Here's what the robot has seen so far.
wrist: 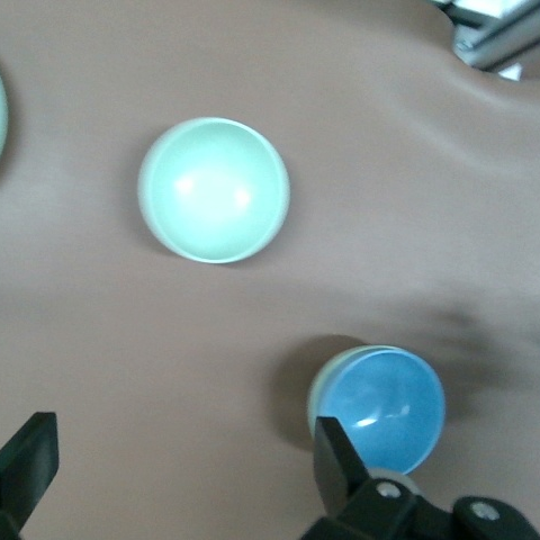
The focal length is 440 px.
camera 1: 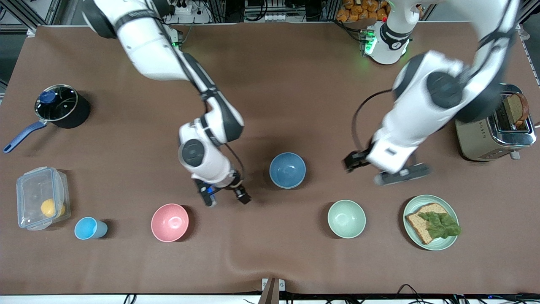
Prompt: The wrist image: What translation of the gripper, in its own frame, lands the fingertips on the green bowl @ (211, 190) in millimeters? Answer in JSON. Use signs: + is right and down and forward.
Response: {"right_mm": 8, "down_mm": -124, "forward_mm": 304}

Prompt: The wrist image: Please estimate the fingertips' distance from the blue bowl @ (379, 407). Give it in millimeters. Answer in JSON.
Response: {"value_mm": 376}

